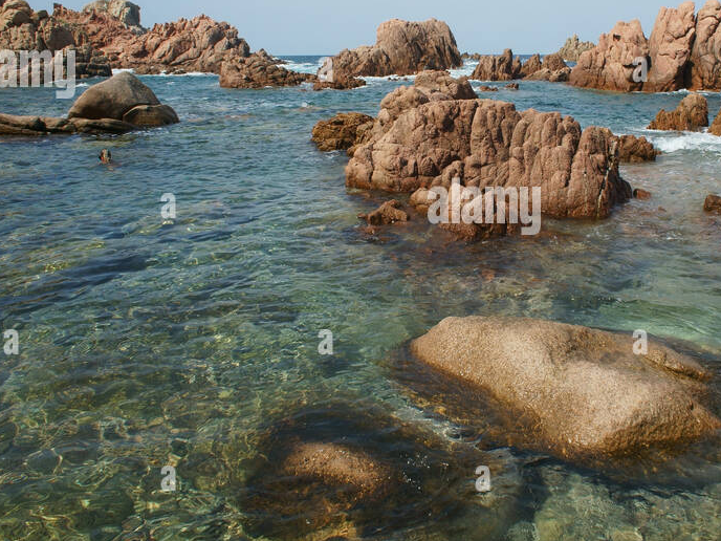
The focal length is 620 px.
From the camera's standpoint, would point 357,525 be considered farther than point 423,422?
No

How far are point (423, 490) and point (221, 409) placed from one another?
3.07m

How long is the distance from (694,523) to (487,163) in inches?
554

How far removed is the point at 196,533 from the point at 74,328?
5851 mm

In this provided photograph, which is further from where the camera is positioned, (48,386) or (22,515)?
(48,386)

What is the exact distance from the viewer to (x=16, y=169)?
1037 inches

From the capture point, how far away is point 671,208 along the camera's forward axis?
17451 mm

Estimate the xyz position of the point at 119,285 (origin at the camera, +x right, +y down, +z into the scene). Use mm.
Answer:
(-4400, 269, 12940)

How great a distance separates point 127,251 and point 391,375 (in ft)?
29.1

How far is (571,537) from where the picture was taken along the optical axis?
5455mm

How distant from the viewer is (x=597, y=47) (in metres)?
70.1

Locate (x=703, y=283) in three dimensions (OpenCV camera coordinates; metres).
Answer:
(6.89, 0.27, 11.34)

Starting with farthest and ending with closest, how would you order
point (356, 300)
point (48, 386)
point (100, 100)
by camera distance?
point (100, 100) → point (356, 300) → point (48, 386)

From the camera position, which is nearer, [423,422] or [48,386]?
[423,422]

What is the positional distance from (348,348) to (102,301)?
16.3ft

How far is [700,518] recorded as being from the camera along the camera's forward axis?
5425 mm

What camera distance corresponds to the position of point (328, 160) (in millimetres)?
27695

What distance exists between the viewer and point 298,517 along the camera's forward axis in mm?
6129

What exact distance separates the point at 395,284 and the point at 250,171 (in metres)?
14.9

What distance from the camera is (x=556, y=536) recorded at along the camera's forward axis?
5501 millimetres

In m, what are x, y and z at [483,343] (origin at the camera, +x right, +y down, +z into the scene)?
(1.72, 1.00, 8.36)

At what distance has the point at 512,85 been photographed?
6914cm

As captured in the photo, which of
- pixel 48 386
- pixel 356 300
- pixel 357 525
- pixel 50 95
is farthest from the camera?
pixel 50 95
